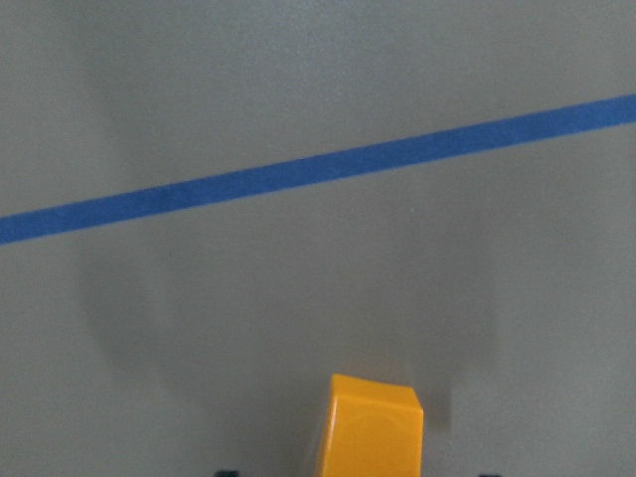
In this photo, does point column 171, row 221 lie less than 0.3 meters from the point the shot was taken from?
yes
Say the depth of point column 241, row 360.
174 millimeters
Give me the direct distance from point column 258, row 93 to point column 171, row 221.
57 millimeters
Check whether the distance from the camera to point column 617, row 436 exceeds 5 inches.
yes
